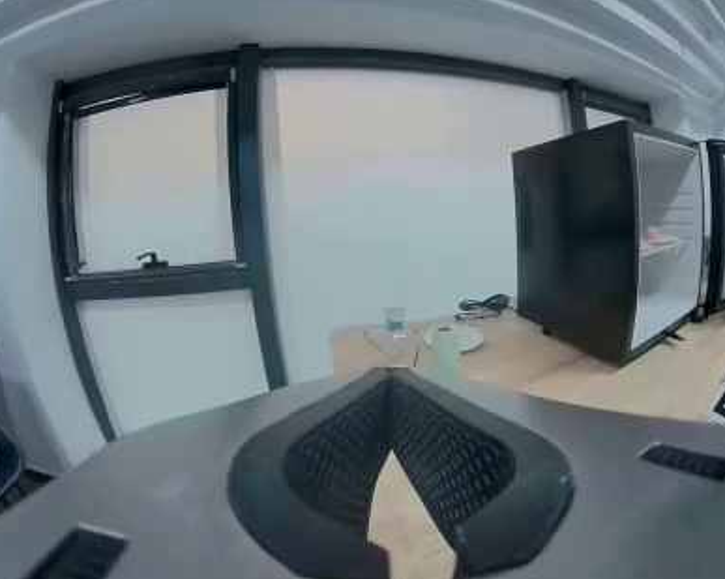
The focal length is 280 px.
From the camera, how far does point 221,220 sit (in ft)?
3.30

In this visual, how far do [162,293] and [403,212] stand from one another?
3.345ft

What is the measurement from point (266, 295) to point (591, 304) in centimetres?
99.6

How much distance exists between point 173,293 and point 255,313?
1.110 feet

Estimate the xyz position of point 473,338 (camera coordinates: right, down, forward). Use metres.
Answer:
(0.279, 0.131, 0.701)

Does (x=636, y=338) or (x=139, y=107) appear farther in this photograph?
(x=139, y=107)

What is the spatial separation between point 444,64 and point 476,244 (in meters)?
0.84

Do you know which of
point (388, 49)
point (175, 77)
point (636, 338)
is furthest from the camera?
point (388, 49)

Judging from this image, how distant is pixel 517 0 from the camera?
2.240 ft

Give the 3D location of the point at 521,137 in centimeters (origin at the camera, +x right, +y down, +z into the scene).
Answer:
(78.6, -72.3, 112.8)

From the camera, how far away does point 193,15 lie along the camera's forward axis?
59.1 cm

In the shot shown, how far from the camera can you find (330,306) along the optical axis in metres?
1.17

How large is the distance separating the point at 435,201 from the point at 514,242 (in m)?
0.46

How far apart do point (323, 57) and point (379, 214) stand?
698 mm

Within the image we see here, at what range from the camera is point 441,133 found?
3.508 feet

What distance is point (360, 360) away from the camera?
66.7cm

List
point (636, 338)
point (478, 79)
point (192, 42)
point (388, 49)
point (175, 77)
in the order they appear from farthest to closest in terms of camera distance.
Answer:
point (478, 79) → point (388, 49) → point (175, 77) → point (192, 42) → point (636, 338)

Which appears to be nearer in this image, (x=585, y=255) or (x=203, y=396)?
(x=585, y=255)

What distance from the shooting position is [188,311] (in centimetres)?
104.6

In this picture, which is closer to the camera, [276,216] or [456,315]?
[456,315]

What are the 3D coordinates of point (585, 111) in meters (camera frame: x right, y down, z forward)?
(1.279, -0.964, 1.122)

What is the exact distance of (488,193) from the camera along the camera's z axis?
115.8 cm

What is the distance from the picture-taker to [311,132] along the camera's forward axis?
39.42 inches
